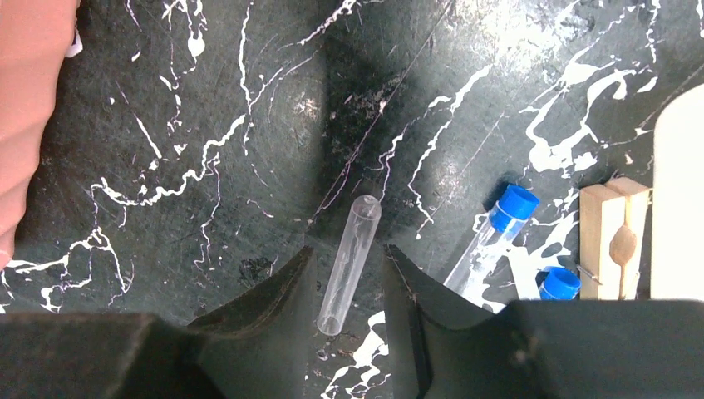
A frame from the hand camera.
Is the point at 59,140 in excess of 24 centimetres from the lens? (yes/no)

no

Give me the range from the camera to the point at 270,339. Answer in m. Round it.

~0.07 metres

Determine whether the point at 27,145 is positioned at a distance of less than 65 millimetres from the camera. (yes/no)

no

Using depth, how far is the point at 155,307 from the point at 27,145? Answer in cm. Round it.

~10 centimetres

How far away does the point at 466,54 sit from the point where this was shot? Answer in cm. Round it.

~12 centimetres

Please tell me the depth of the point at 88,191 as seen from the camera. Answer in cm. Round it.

~16 centimetres

